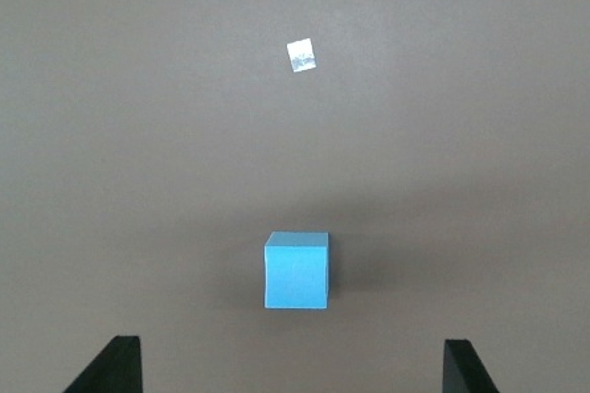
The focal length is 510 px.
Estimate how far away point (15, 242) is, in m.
0.55
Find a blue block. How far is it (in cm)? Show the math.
Pixel: (294, 256)
Endpoints: (295, 307), (297, 233)
Size in pixels = sqrt((297 - 295)**2 + (307 - 233)**2) = 74 px
Actual size ~ 7.2 cm
Distance = focal length * actual size / size in pixels = 510 * 7.2 / 74 = 49.6 cm
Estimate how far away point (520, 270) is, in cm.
54.6
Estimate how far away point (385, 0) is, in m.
0.52
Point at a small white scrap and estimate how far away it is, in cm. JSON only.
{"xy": [300, 50], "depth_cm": 52.6}
